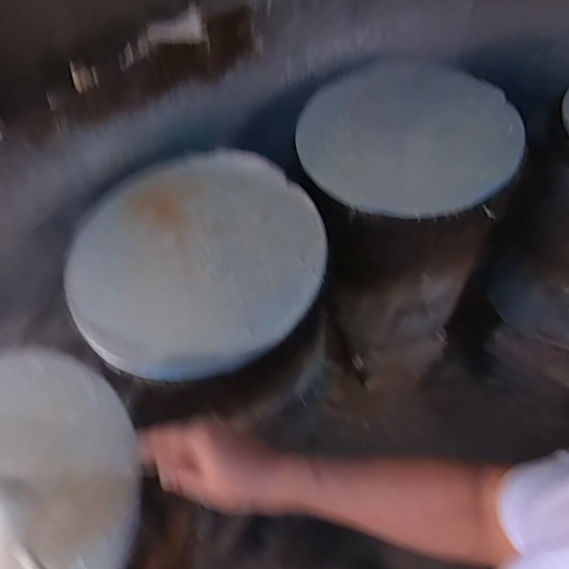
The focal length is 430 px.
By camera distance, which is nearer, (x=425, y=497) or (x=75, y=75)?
(x=425, y=497)

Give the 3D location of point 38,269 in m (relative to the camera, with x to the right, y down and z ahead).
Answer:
(-0.433, -0.027, 0.759)

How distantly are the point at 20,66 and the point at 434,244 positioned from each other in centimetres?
108.5

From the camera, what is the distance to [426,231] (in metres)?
0.684

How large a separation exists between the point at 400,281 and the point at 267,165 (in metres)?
0.323

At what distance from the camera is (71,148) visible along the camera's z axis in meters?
0.722

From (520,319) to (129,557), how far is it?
3.038ft

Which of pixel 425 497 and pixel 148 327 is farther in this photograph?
pixel 148 327

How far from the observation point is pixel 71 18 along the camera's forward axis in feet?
3.363

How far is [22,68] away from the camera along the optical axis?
1.081 m

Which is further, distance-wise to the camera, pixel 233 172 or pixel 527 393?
pixel 527 393

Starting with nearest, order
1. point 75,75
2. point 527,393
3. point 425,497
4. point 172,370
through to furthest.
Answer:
point 425,497
point 172,370
point 75,75
point 527,393

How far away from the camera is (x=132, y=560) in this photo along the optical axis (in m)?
0.459

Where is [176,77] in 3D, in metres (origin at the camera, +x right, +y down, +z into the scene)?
(-0.196, -0.376, 0.786)

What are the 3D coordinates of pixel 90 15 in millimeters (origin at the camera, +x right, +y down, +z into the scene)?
(-456, -633, 1020)

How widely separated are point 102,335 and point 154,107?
43.8 cm

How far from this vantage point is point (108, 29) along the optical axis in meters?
1.042

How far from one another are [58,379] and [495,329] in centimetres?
100.8

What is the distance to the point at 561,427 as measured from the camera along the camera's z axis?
1.259 metres

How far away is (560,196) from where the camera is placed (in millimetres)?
736

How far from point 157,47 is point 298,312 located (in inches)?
20.41

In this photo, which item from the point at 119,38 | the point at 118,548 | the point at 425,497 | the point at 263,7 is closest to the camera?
the point at 425,497

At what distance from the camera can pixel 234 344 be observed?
561 millimetres
